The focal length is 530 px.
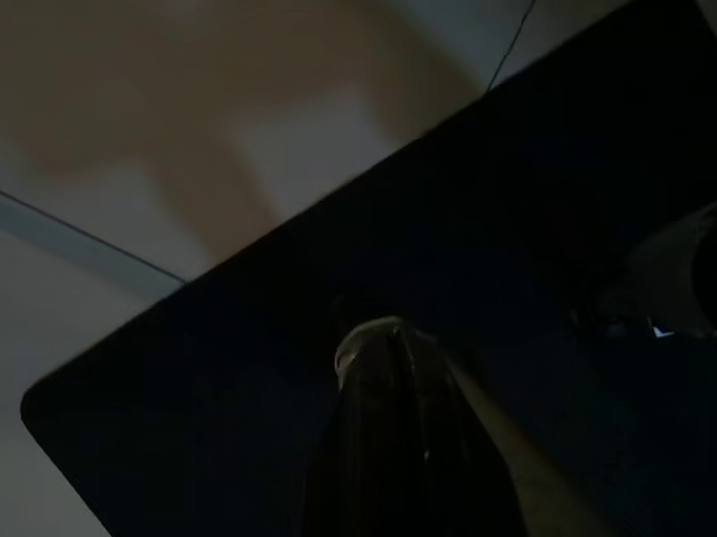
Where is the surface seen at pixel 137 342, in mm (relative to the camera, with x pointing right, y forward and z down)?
(-264, 627, 88)

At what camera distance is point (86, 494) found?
0.633 meters

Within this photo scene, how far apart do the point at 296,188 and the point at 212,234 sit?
11.1 cm

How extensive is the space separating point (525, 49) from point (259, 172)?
0.338 metres

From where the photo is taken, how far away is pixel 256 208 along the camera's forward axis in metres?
0.613

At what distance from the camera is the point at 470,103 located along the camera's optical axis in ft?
2.025

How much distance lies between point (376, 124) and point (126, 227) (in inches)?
12.30

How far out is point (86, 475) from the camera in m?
0.632

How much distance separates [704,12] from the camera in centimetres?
61.5

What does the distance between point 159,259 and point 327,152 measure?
0.231 metres

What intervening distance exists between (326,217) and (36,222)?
337 millimetres

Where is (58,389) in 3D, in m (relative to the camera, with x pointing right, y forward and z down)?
(-0.360, 0.624, 0.145)

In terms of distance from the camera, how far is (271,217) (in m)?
0.615

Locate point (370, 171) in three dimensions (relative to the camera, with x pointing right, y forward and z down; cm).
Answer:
(1.5, 62.2, -11.3)

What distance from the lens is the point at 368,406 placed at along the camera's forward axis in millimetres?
79

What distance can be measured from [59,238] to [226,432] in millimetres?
302

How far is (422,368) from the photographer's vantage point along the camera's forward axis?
0.086 metres

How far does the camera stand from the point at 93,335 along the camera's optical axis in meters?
0.617
